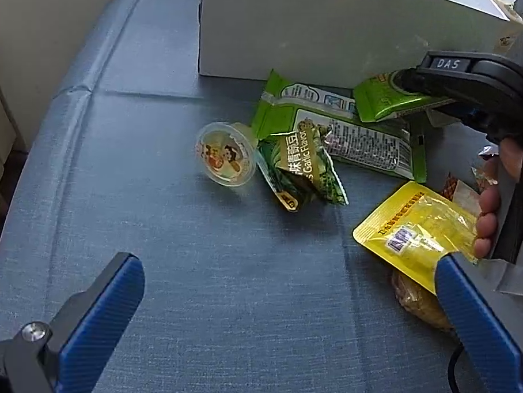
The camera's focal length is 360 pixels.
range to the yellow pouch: 226 mm
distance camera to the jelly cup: 244 mm
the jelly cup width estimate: 43 mm
